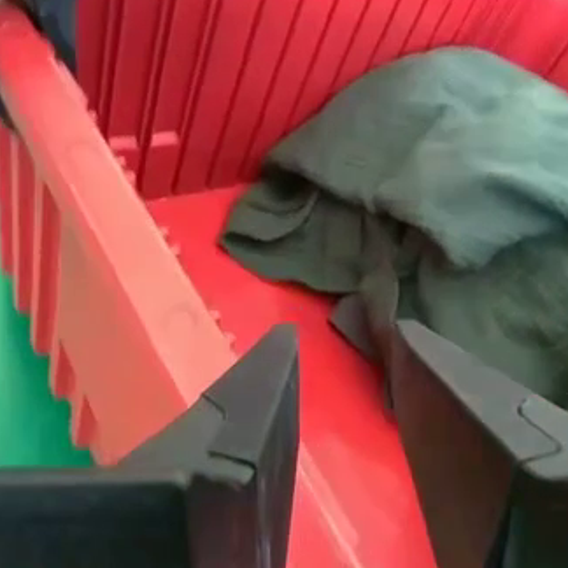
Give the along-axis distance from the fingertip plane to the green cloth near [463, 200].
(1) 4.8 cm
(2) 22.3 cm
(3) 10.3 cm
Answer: (2)
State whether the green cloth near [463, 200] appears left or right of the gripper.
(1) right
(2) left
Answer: (1)
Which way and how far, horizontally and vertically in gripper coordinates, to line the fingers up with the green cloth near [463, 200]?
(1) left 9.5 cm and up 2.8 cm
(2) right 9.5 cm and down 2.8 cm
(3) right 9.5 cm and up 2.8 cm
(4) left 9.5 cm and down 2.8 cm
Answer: (2)
